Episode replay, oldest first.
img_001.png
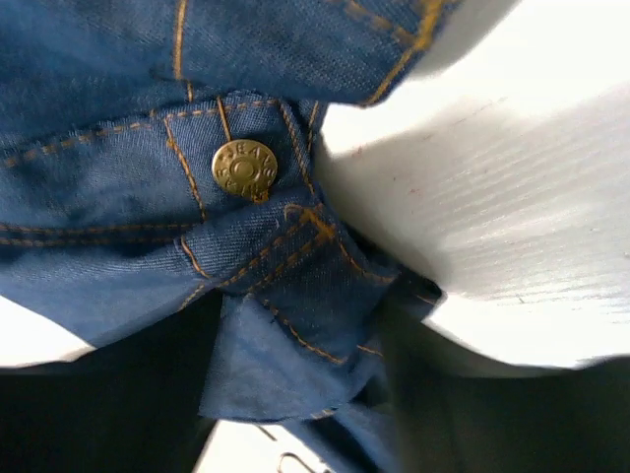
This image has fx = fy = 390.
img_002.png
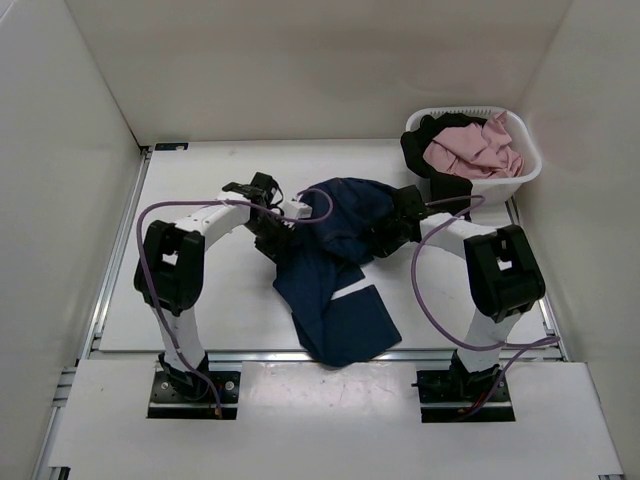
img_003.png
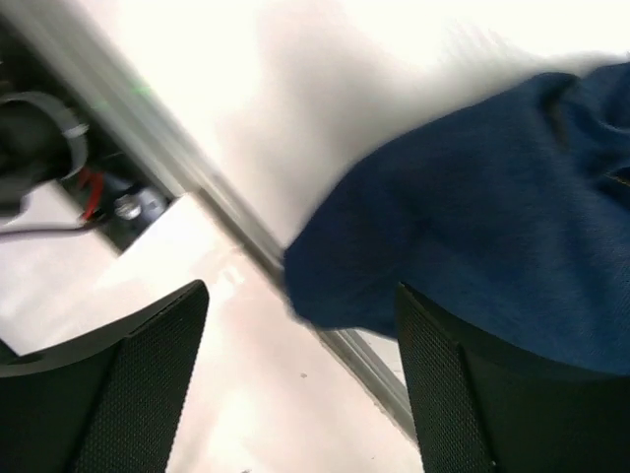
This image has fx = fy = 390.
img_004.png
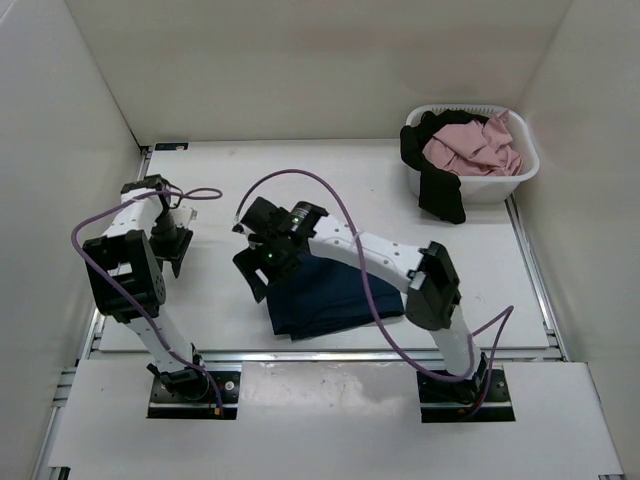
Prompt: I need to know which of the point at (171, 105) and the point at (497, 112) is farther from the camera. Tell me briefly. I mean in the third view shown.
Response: The point at (171, 105) is further.

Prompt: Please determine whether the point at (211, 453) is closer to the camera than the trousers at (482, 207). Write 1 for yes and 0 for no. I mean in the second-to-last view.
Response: 0

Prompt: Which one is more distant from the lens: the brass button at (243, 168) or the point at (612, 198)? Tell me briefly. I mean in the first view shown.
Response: Farther: the brass button at (243, 168)

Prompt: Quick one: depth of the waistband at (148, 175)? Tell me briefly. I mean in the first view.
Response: Looks like 12.6 cm.

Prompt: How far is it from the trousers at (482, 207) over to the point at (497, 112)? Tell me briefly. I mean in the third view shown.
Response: They're about 4.4 cm apart.

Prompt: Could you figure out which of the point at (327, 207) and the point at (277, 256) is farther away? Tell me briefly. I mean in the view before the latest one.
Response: Probably the point at (277, 256).

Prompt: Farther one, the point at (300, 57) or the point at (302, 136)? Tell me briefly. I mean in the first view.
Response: I'd go with the point at (302, 136).

